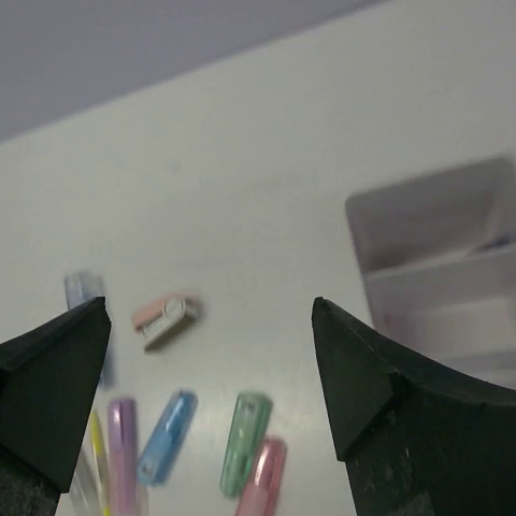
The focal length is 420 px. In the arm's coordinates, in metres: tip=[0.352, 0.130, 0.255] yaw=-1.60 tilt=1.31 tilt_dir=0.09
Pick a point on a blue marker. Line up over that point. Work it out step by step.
Blue marker: at (162, 448)
Spot straight below the gripper: (340, 383)
Offset right in the image ≈ -0.158 m
Offset up in the image ≈ -0.050 m
Image right, in the arm's axes = (cos(yaw), sin(yaw)) = (cos(-1.60), sin(-1.60)) = (-0.029, -1.000)
Image up, in the arm's axes = (-sin(yaw), cos(yaw)) = (1.000, -0.029)
Move = offset right × image right + offset up × image up = -0.158 × (-0.029, -1.000) + (-0.050) × (1.000, -0.029) = (-0.045, 0.159) m
New position = tip + move = (0.352, 0.130) + (-0.045, 0.159) = (0.307, 0.289) m
Length of the move = √((-0.045)² + 0.159²) = 0.165 m
Lined up before the move (within 0.02 m)? 0.165 ≥ 0.02, so no
